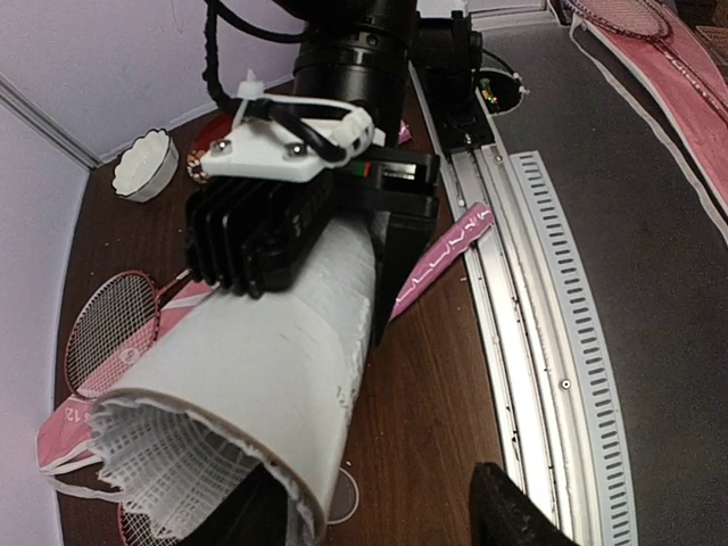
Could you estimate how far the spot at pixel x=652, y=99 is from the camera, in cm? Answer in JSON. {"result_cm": 41.6}
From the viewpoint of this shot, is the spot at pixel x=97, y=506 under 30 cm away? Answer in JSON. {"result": false}
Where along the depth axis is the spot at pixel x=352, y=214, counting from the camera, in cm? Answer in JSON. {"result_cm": 17.7}
